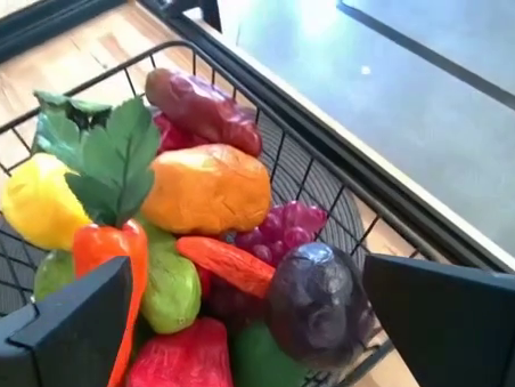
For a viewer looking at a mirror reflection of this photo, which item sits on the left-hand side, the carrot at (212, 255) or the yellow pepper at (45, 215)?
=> the carrot
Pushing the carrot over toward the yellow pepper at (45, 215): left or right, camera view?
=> left
